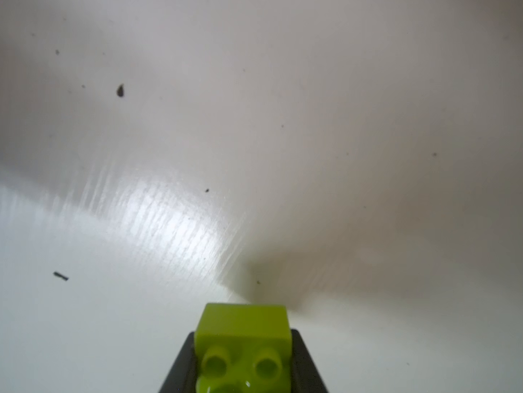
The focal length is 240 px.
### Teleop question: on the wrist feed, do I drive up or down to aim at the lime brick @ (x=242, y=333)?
Up.

